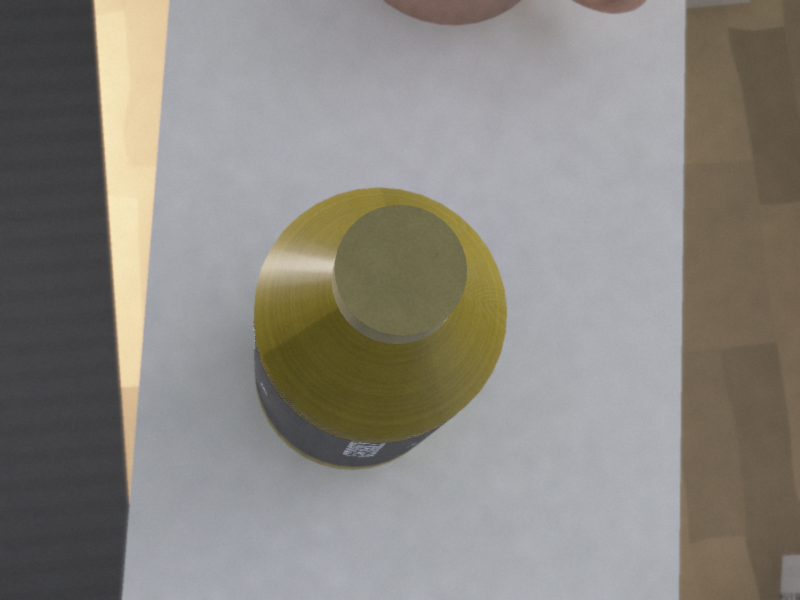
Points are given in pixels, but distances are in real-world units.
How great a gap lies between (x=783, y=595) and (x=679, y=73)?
74.6cm

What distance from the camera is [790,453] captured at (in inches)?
47.69

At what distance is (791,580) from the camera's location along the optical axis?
116.8cm

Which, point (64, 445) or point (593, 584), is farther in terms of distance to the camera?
point (64, 445)

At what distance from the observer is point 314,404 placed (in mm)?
376

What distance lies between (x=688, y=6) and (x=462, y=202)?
807 mm

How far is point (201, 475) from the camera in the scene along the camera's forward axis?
0.50m

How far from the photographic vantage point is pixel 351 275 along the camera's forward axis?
13.07 inches

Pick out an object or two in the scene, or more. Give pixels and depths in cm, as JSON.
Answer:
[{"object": "bottle", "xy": [374, 325], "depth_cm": 33.1}]

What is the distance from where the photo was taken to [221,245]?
511mm

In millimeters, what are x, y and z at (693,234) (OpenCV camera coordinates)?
(245, -55, 1237)

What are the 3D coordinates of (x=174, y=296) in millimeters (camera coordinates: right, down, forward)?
(-77, -1, 506)

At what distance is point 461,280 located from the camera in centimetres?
33.4

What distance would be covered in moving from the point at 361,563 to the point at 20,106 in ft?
5.08

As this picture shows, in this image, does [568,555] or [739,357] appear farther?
[739,357]

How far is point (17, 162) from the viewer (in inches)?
75.44

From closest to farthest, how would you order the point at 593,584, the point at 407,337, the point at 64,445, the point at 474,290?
1. the point at 407,337
2. the point at 474,290
3. the point at 593,584
4. the point at 64,445

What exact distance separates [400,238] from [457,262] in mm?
14
